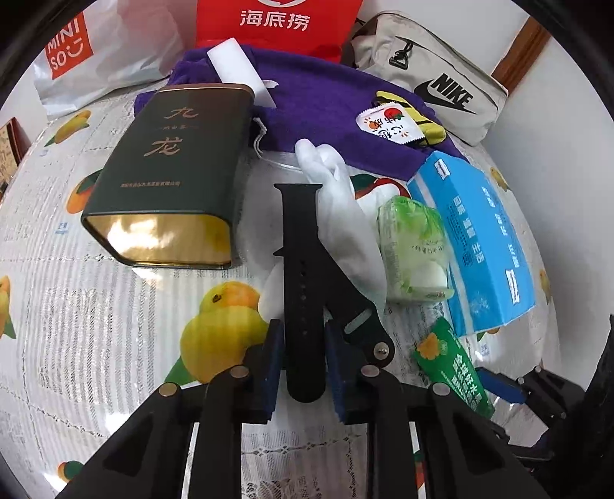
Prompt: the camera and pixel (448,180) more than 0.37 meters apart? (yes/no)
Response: no

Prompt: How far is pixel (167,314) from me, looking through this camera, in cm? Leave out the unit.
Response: 12.1

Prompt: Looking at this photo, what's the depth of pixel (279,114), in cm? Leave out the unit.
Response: 15.8

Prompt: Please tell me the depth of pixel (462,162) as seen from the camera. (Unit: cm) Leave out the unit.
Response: 16.9

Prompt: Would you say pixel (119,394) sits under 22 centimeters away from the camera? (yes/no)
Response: yes

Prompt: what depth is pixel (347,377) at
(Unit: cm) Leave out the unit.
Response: 7.6

